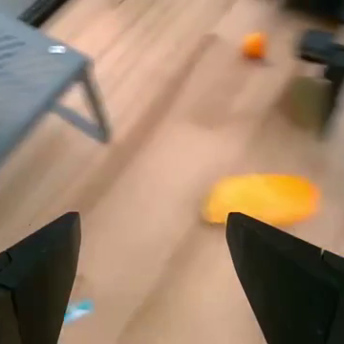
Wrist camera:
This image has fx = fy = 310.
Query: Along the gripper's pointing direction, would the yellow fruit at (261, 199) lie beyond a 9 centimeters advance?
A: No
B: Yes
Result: B
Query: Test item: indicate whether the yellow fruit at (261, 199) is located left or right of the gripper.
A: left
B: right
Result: B
